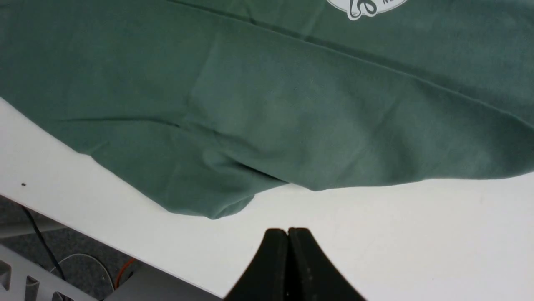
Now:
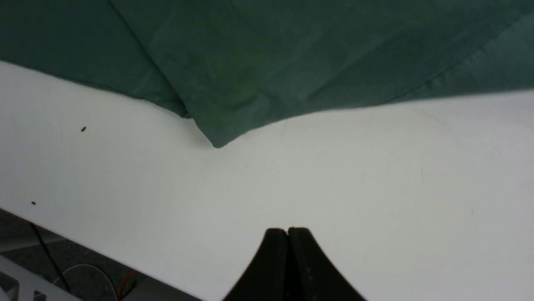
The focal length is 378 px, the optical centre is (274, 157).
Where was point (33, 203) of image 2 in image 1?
[23, 184]
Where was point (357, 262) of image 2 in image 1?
[360, 249]
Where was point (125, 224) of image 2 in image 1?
[119, 208]
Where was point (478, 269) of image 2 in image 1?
[487, 257]
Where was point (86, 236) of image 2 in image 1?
[79, 220]
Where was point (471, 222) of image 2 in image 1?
[481, 207]
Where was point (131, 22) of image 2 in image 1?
out of view
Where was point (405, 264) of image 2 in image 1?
[411, 251]
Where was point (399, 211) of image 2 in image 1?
[406, 196]
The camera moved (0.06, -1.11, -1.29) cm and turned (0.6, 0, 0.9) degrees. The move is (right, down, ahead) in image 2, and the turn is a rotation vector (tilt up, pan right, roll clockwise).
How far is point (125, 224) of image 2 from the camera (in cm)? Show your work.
Match in image 1: (119, 208)
Lens distortion: small
Corrected for the turn = (119, 208) rotated by (-0.6, 0, -0.9) degrees = (120, 214)
Parallax in y = 214 - 224 = -10 px
Pixels from centre = 214 - 157 = 57 px
Depth = (focal length * move down - pixels from centre * move ahead) / parallax = (378 * (-1.11) - 57 * (-1.29)) / (-10) = (-419.58 - (-73.53)) / (-10) = -346.05 / (-10) = 34.6 cm
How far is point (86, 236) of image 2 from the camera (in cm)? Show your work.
Match in image 1: (79, 220)
Lens distortion: small
Corrected for the turn = (79, 220) rotated by (-0.6, 0, -0.9) degrees = (80, 227)
Parallax in y = 227 - 236 = -9 px, too small to triangulate
Depth by eye ≈ 36.8 cm
